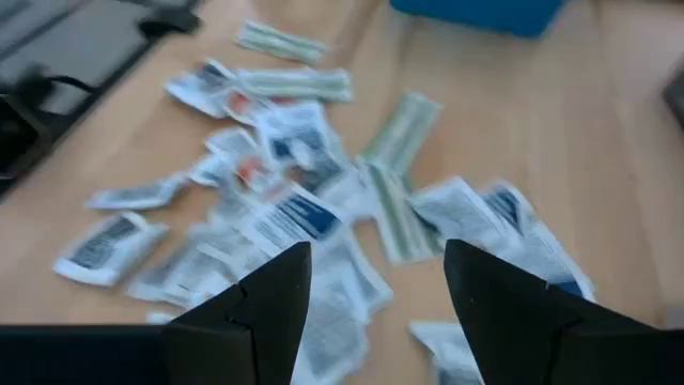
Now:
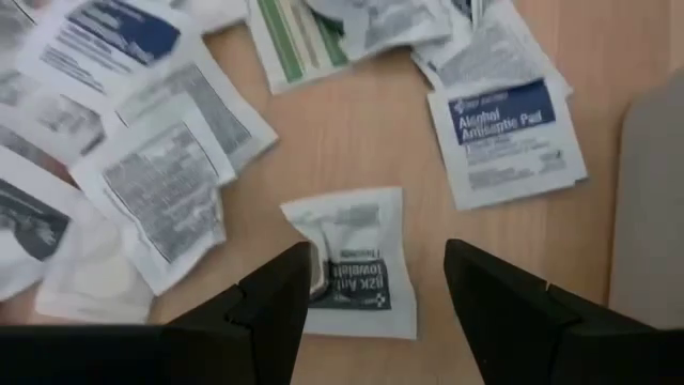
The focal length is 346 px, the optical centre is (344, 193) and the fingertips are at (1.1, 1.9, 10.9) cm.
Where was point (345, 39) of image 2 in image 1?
[442, 237]
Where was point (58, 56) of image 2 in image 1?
[265, 227]
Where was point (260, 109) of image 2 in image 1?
[384, 276]
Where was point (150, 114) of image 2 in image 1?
[323, 272]
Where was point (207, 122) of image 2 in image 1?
[352, 281]
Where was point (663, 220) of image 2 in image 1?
out of view
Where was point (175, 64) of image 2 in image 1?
[334, 241]
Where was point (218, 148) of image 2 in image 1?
[360, 299]
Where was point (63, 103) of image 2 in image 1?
[262, 256]
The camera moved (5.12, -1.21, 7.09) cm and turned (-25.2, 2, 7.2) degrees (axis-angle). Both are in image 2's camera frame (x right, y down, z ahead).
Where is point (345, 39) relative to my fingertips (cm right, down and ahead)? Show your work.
In image 1: (442, 237)
Lens distortion: small
Corrected for the turn = (442, 237) rotated by (25.2, -2, -7.2) degrees = (428, 69)
Disparity in x = 428 - 345 = 83 px
Pixels from centre = 428 - 344 = 84 px
Depth = (focal length * move right - pixels from centre * move ahead) / disparity = (346 * 5.12 - 84 * 7.09) / 83 = (1771.52 - 595.56) / 83 = 1175.96 / 83 = 14.2 cm
Right of the camera = (x - centre x) * depth / focal length = (345 - 344) * 14.2 / 346 = 0.0 cm
Down from the camera = (y - centre y) * depth / focal length = (39 - 193) * 14.2 / 346 = -6.3 cm
From the fingertips = (right, down, depth) - fingertips = (0.0, -6.3, 14.2) - (1.1, 1.9, 10.9) = (-1.1, -8.2, 3.3) cm
Between the fingers? no
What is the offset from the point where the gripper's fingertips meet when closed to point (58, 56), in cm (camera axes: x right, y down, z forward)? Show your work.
In image 1: (265, 227)
Lens distortion: small
Corrected for the turn = (265, 227) rotated by (25.2, -2, -7.2) degrees = (243, 81)
Disparity in x = 243 - 58 = 185 px
Pixels from centre = 243 - 344 = -101 px
Depth = (focal length * move right - pixels from centre * move ahead) / disparity = (346 * 5.12 - (-101) * 7.09) / 185 = (1771.52 - (-716.09)) / 185 = 2487.61 / 185 = 13.4 cm
Right of the camera: about -11.2 cm
Down from the camera: about -5.4 cm
From the fingertips = (right, down, depth) - fingertips = (-11.2, -5.4, 13.4) - (1.1, 1.9, 10.9) = (-12.3, -7.3, 2.5) cm
Between the fingers? no
